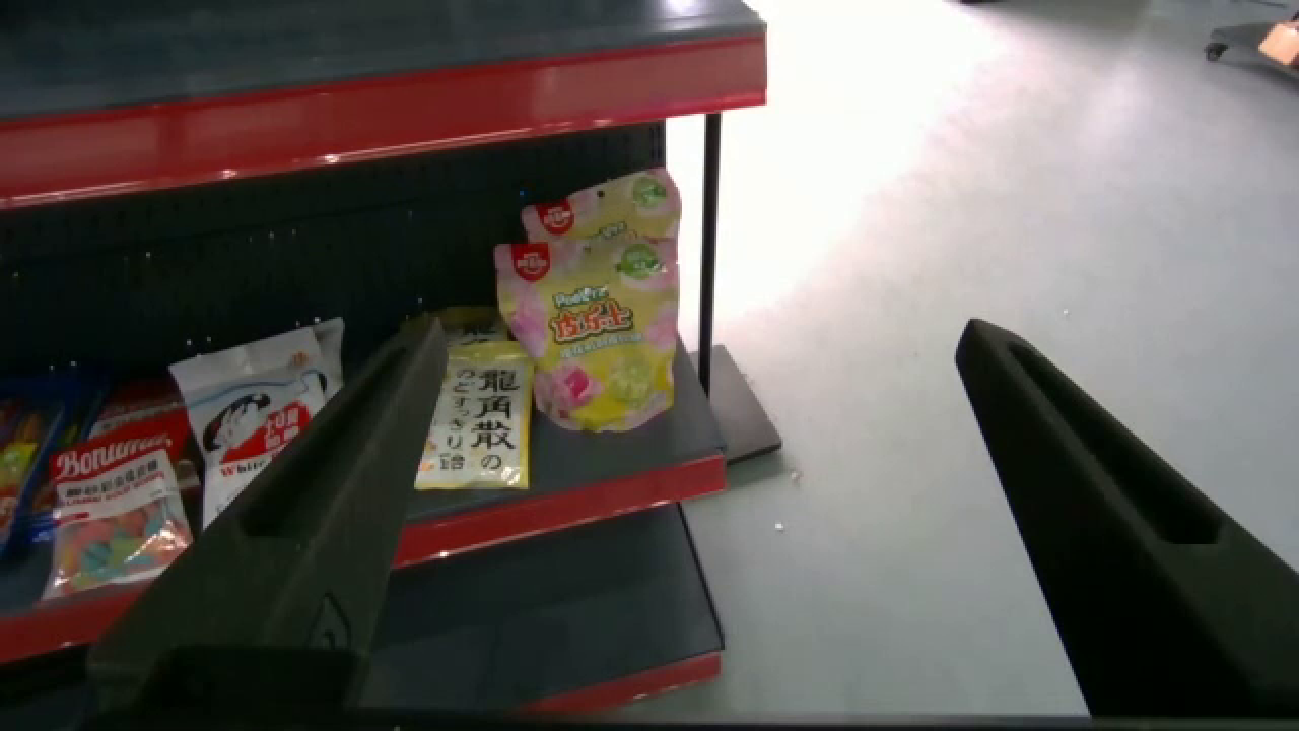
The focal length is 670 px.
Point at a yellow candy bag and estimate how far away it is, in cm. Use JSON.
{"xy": [583, 291], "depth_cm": 63.8}
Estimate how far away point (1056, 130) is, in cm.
217.7
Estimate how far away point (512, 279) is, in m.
0.638
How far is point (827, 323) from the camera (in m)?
1.576
